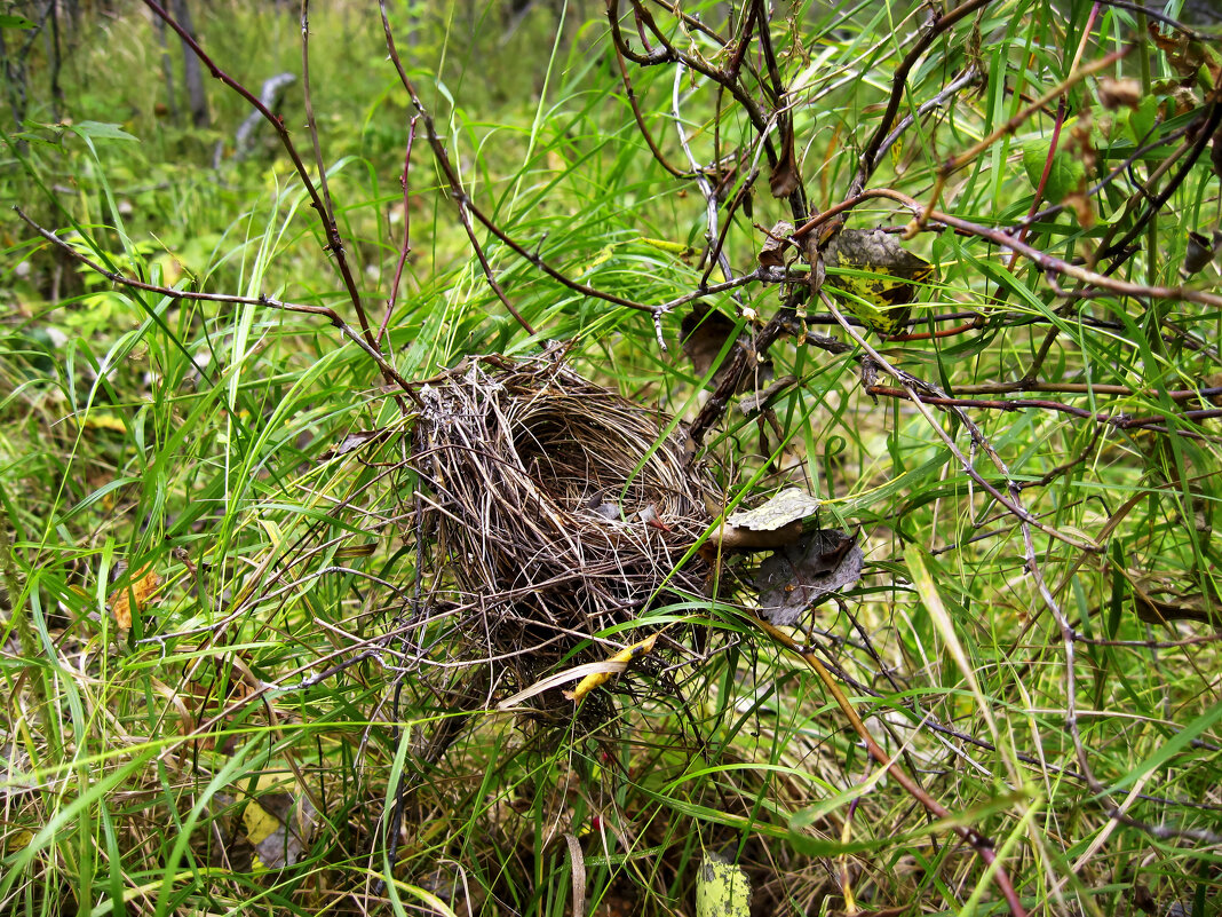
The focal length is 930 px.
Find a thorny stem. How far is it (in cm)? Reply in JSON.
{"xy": [407, 228], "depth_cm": 35.1}
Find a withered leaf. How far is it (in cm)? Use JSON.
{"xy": [807, 574], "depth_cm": 30.5}
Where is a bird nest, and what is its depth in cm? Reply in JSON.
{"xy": [553, 515], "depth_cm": 31.8}
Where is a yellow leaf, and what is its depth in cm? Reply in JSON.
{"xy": [608, 676], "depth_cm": 28.1}
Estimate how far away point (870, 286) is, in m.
0.319
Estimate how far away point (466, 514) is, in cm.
31.2
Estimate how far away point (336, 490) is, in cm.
38.3
